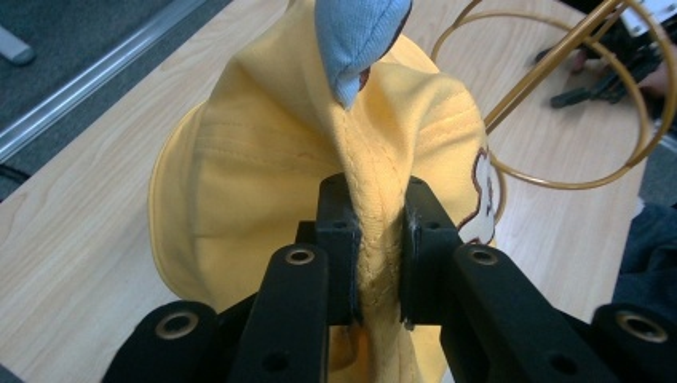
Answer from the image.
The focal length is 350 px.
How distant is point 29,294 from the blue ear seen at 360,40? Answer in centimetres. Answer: About 40.4 cm
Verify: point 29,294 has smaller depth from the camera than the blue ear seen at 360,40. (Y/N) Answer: N
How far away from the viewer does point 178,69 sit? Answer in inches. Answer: About 17.3 in
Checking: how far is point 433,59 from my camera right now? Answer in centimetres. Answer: About 48.8 cm
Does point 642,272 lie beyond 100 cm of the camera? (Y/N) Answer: N
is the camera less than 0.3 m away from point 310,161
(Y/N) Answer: Y
